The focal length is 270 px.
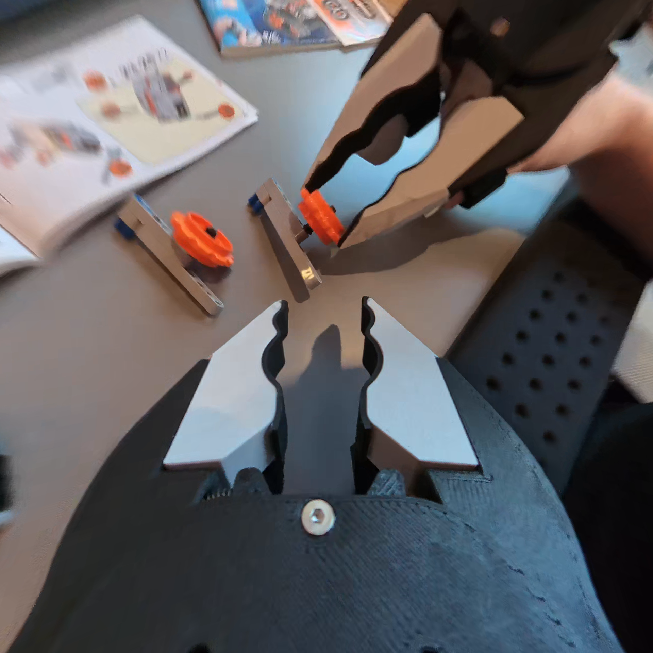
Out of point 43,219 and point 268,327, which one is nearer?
point 268,327

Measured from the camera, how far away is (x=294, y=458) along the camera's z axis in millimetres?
158

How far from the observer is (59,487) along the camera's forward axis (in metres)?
0.134

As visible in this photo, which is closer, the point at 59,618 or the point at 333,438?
the point at 59,618

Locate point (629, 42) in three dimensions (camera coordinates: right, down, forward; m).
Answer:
(0.404, -0.380, 0.366)

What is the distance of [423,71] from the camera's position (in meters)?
0.135

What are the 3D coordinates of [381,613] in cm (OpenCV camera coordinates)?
(0.8, 4.2, 4.0)

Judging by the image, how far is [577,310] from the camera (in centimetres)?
20.0

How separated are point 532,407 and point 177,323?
22.6 centimetres

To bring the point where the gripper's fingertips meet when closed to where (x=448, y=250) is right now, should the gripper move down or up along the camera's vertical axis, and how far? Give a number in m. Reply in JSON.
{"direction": "up", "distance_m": 0.046}

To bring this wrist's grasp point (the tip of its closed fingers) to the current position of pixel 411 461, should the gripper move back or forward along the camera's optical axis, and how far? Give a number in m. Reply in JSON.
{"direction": "back", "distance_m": 0.089}

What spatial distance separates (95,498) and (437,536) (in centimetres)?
6.8

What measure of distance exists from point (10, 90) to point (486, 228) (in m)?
0.356

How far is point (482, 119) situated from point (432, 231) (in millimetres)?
97

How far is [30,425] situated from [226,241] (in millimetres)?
140

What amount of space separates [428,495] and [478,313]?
17.9cm

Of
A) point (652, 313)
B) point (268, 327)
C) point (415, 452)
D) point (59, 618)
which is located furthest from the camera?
point (652, 313)

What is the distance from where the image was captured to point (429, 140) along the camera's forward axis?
0.816 ft

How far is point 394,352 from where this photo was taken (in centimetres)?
9.6

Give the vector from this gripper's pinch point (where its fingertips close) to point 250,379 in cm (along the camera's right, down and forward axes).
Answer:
(-2.3, 3.1, -6.7)

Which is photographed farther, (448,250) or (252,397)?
(448,250)

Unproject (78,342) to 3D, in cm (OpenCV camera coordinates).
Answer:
(-13.9, 0.9, 15.3)

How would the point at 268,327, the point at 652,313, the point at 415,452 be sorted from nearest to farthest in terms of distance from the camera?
the point at 415,452 → the point at 268,327 → the point at 652,313

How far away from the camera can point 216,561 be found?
45 mm

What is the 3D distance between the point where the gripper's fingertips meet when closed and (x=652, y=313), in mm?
457

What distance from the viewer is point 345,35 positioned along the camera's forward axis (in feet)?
0.860

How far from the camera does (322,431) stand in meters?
0.165
